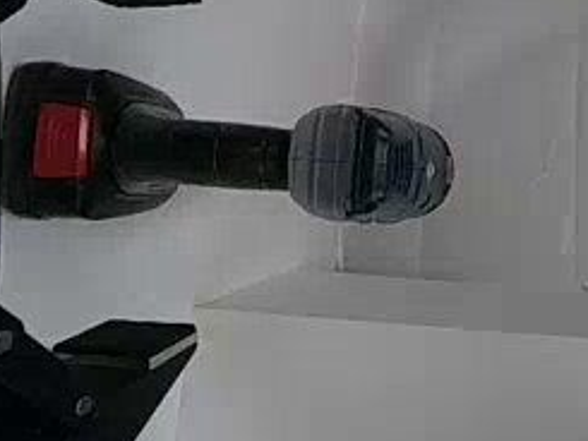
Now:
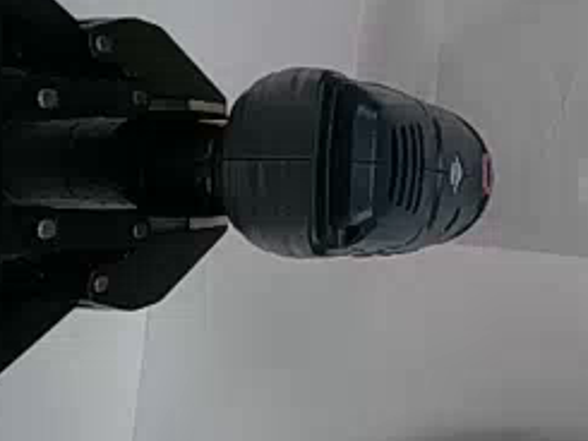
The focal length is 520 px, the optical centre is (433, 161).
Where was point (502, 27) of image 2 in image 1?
[486, 92]
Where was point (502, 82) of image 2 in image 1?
[488, 143]
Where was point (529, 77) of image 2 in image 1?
[512, 139]
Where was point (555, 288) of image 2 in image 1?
[548, 363]
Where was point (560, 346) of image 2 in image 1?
[554, 415]
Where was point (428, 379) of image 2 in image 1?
out of view
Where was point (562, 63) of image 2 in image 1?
[543, 125]
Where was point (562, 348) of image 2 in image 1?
[556, 417]
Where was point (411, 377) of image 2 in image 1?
out of view
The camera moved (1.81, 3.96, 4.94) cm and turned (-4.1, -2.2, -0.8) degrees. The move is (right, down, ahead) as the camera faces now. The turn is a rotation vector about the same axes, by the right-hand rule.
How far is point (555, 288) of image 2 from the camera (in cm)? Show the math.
In image 1: (548, 363)
Lens distortion: small
With the camera's turn undone = (548, 363) rotated by (4.1, 2.2, 0.8) degrees = (563, 325)
Disparity in y = 325 - 288 = 37 px
Pixels from centre = 325 - 161 = 164 px
Depth = (focal length * move down - pixels from centre * move ahead) / disparity = (520 * 3.96 - 164 * 4.94) / 37 = (2059.2 - 810.16) / 37 = 1249.04 / 37 = 33.8 cm
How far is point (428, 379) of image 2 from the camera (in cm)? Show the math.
In image 1: out of view, so can't triangulate
Estimated depth ~ 32.9 cm
